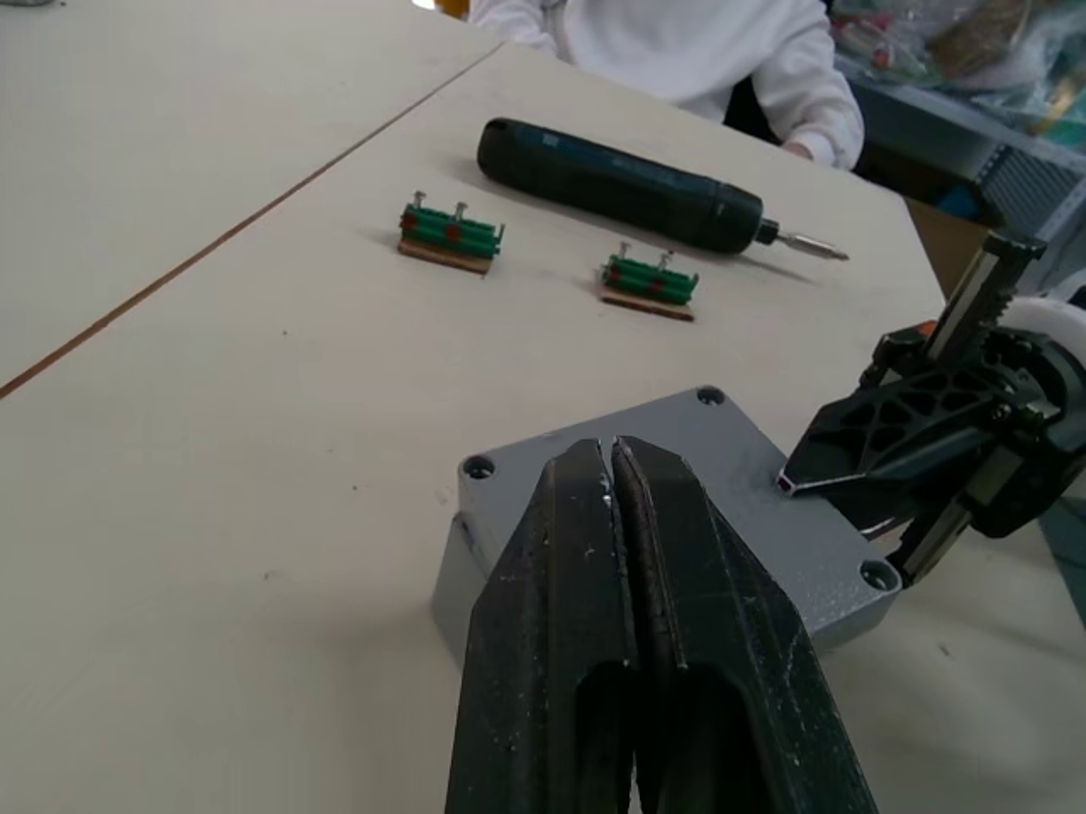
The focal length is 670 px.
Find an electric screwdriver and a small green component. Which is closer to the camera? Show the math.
Electric screwdriver: pixel (696, 211), depth ≈ 38.3 cm
Small green component: pixel (647, 280), depth ≈ 33.2 cm
Compare the depths: 33.2 < 38.3
Closer to the camera: small green component
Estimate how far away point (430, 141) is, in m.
0.399
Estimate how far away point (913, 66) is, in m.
1.230
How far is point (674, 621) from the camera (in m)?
0.061
